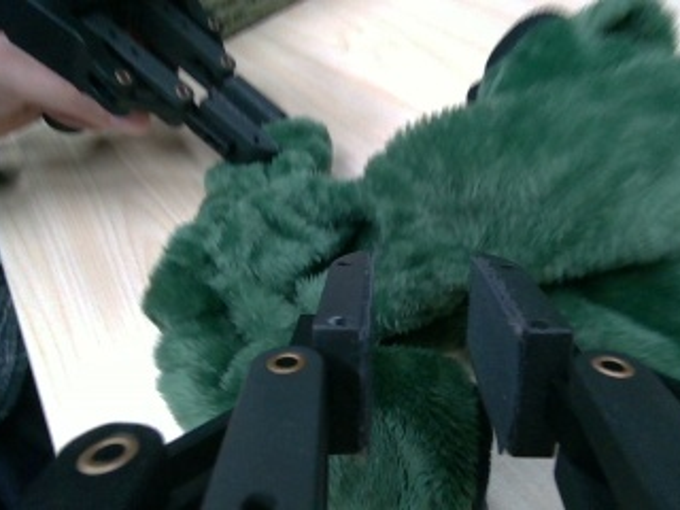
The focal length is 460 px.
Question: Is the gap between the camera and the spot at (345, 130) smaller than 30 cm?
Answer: Yes.

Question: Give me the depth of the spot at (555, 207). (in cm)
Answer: 11.8 cm.

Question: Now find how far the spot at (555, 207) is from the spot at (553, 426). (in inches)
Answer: 2.7 in.

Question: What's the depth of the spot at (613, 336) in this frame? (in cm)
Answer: 10.2 cm.

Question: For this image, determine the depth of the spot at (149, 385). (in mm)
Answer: 190 mm.

